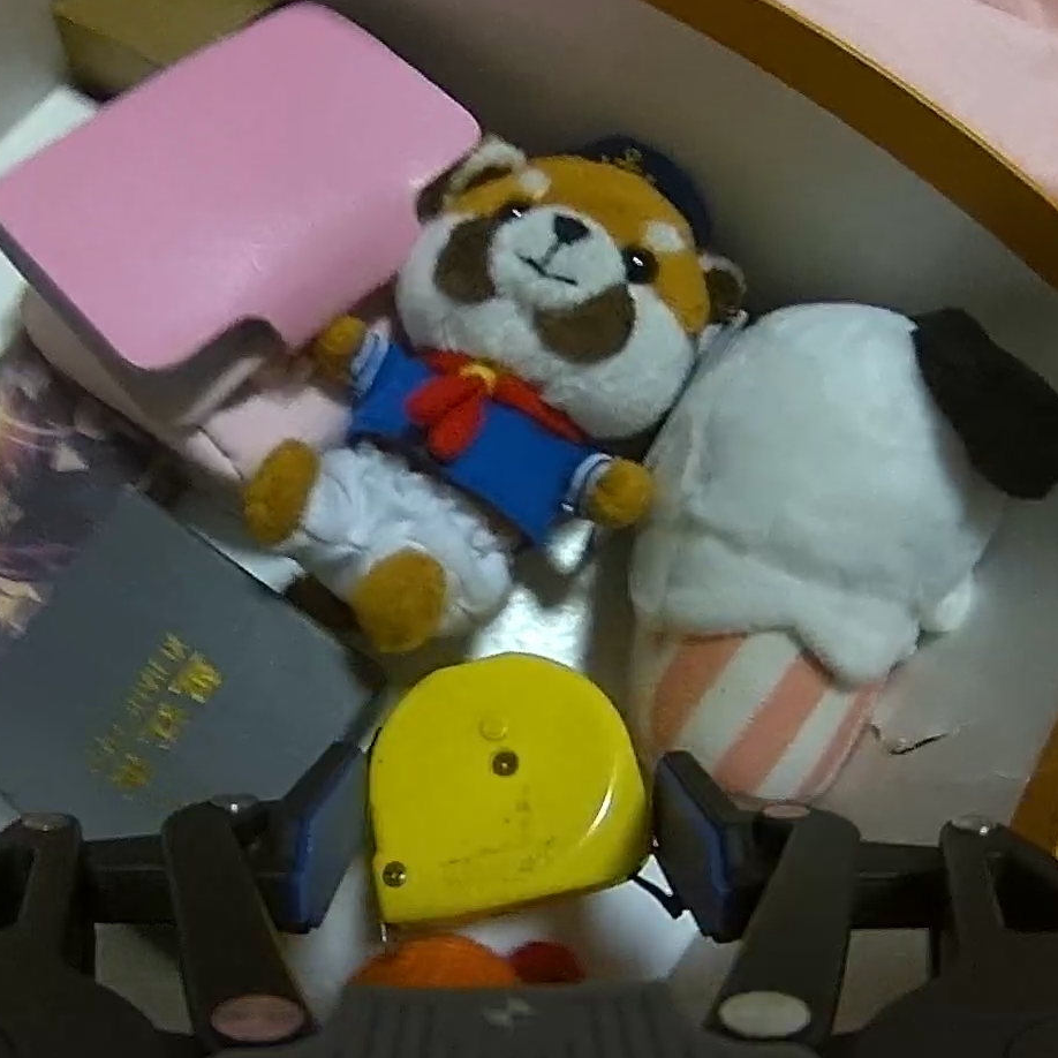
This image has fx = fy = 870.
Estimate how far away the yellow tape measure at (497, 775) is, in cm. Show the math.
Actual size ≈ 4.1 cm
Opposite edges: (473, 661), (525, 907)
Size in the image = √((525 − 473)² + (907 − 661)²) = 251 px
Depth = focal length × actual size / size in the image = 870 × 4.1 / 251 = 14.2 cm
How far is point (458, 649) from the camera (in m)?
0.208
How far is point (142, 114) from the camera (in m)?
0.166
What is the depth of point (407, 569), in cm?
15.0
